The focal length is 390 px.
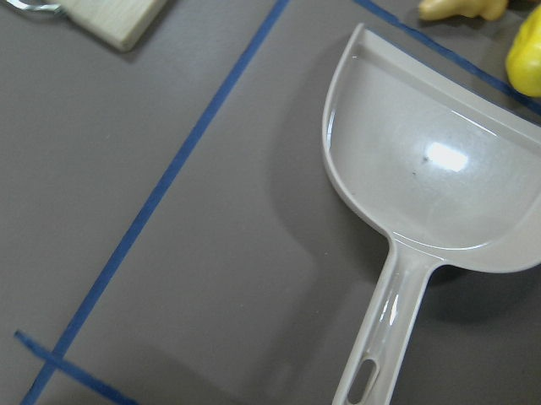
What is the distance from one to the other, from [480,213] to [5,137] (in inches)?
16.15

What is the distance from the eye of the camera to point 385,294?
268mm

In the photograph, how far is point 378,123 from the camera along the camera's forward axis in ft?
1.140

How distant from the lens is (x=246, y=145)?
0.340 m

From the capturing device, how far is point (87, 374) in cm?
31.0

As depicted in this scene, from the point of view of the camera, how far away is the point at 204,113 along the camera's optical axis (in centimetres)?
34.0

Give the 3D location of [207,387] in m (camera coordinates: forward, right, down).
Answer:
(0.315, -0.051, 0.147)

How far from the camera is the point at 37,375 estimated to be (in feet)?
1.010

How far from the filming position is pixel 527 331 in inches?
13.22

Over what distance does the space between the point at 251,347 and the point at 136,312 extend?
0.097 m

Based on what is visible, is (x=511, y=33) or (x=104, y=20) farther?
(x=511, y=33)

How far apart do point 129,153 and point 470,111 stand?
0.302 m

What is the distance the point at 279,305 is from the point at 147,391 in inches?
4.91

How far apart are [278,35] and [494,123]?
0.686ft

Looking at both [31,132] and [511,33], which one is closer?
[31,132]

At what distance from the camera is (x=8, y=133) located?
12.90 inches

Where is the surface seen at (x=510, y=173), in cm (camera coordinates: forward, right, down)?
(34.9, 21.3, -2.8)

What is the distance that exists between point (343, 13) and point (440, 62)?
100mm

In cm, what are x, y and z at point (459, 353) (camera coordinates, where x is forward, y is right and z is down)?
(33.0, 15.9, 12.6)

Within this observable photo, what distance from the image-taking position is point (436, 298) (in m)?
0.334

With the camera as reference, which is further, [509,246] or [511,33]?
[511,33]
